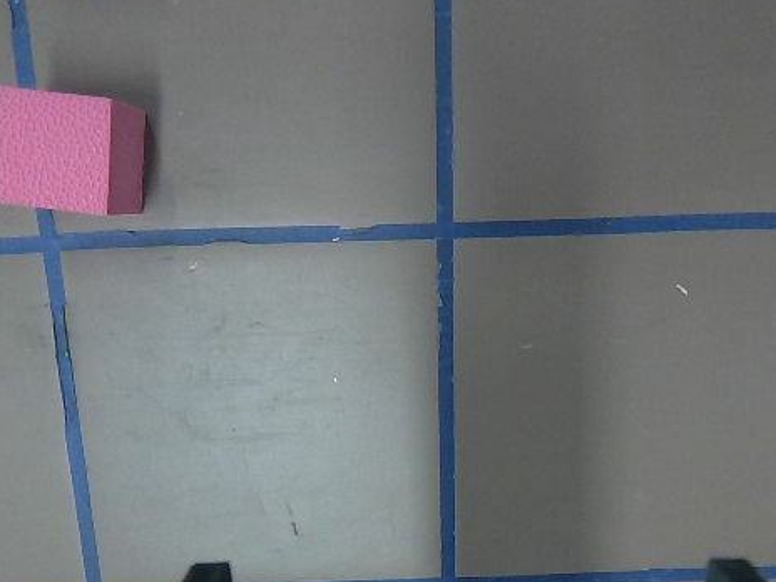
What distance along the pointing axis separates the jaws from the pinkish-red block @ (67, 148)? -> 27 cm
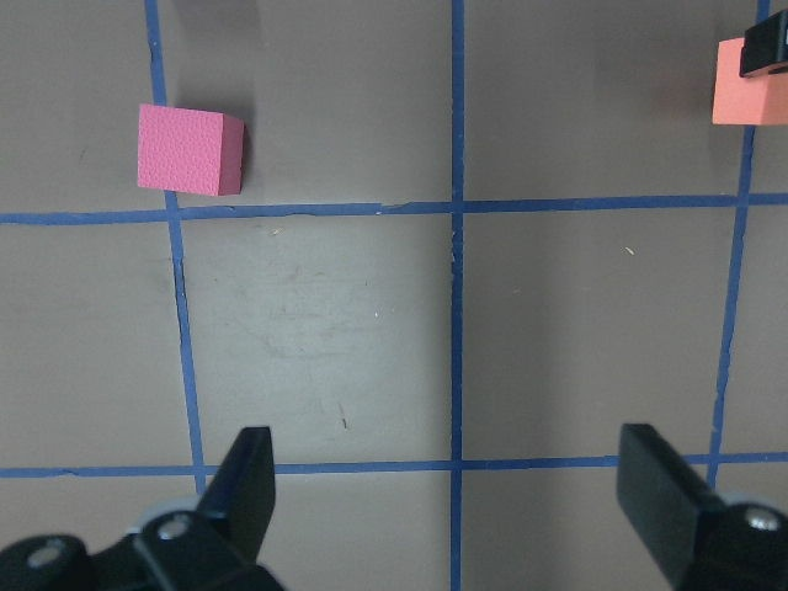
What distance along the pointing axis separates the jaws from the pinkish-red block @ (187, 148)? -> 28 cm
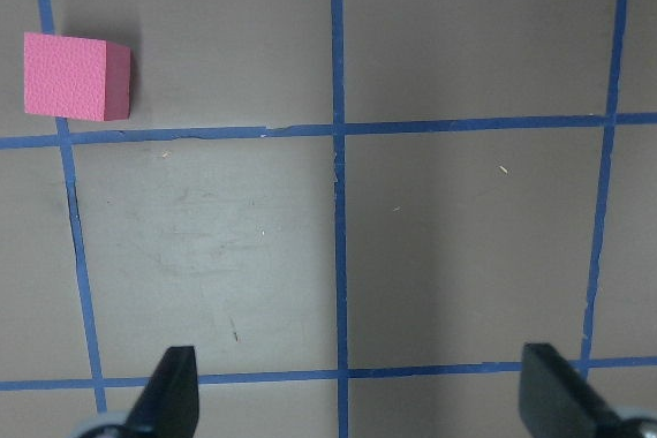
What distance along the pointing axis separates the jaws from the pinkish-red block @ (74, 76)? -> 26 cm
